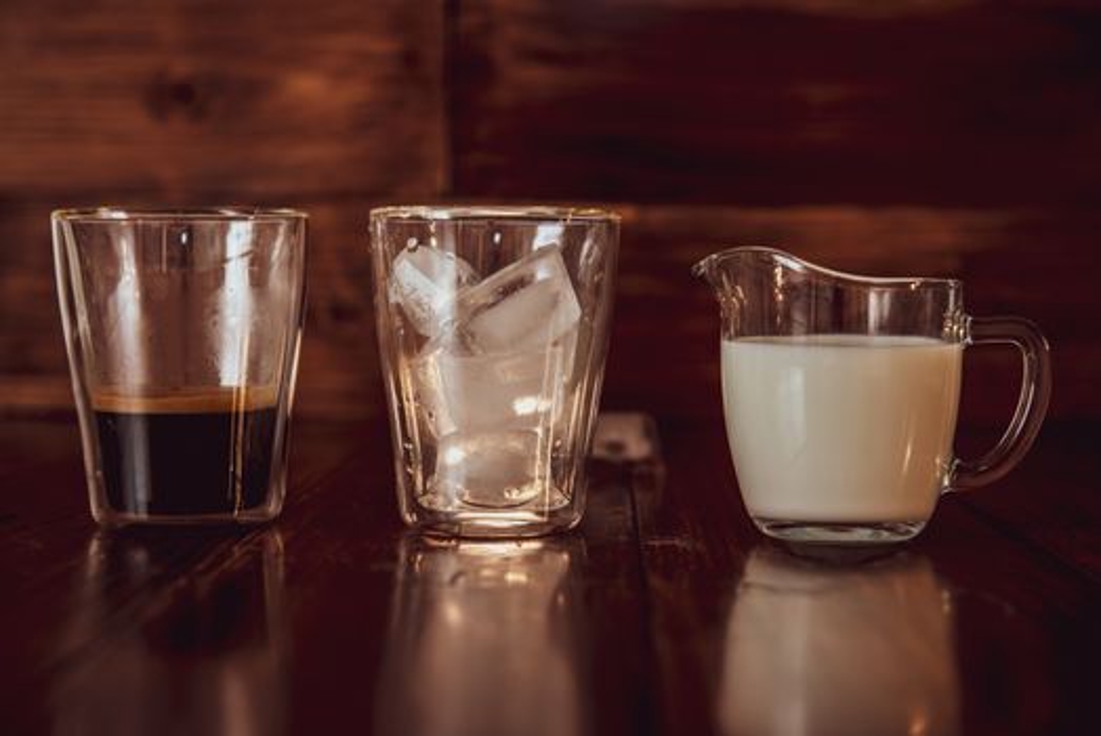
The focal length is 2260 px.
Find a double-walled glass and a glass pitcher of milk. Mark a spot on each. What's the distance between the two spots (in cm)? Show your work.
Double-walled glass: at (494, 362), depth ≈ 65.3 cm
Glass pitcher of milk: at (854, 396), depth ≈ 64.9 cm
Offset across the image ≈ 10.4 cm
Depth offset = 65.3 - 64.9 = 0.4 cm
Straight-line distance = sqrt(offset across the image^2 + depth offset^2) = sqrt(10.4^2 + 0.4^2) = 10.4 cm
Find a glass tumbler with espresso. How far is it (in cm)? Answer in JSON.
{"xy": [183, 356], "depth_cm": 67.6}
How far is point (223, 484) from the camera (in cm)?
68.4
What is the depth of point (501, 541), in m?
0.67
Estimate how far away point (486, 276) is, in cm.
65.1
